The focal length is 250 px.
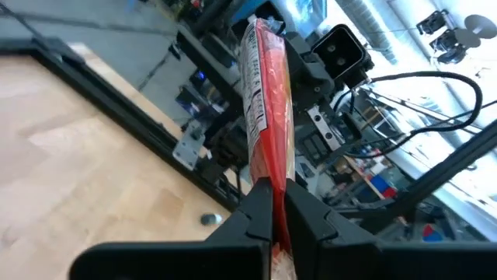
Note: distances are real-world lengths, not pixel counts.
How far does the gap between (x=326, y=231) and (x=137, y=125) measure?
18.57 inches

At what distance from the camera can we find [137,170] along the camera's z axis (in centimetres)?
40.5

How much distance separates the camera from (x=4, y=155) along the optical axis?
0.874 ft

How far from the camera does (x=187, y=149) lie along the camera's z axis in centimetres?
53.6

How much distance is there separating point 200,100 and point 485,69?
3558 millimetres

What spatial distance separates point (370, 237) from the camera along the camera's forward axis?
0.197 feet

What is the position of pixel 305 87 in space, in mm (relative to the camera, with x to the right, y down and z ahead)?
(52, -53, 239)

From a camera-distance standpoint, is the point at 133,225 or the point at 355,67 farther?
the point at 133,225

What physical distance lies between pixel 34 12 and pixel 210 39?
2140mm

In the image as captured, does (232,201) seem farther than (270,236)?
Yes

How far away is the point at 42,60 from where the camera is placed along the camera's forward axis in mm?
407

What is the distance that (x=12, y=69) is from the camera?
0.357 metres

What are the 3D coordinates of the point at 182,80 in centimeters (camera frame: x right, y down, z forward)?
(-94.7, -86.9, 350.9)

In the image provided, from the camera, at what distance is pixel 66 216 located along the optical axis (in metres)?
0.269

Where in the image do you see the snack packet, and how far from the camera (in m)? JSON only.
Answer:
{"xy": [264, 133], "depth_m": 0.110}

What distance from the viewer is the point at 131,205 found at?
345 mm

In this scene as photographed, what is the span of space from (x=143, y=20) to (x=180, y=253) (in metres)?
5.144

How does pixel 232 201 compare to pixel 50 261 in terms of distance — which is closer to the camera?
pixel 50 261
